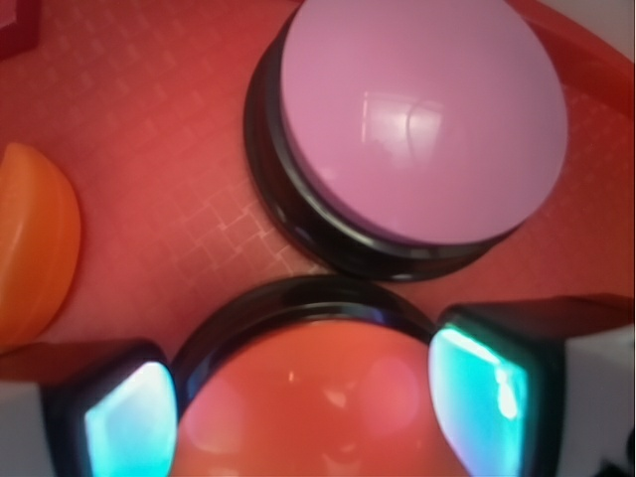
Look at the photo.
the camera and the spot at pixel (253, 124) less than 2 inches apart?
no
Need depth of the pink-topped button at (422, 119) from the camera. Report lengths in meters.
0.067 meters
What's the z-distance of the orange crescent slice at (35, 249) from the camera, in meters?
0.075 meters
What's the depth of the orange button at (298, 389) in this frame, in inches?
2.5 inches
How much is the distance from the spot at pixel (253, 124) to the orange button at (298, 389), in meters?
0.065 meters
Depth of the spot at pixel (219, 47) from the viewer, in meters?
0.100 meters
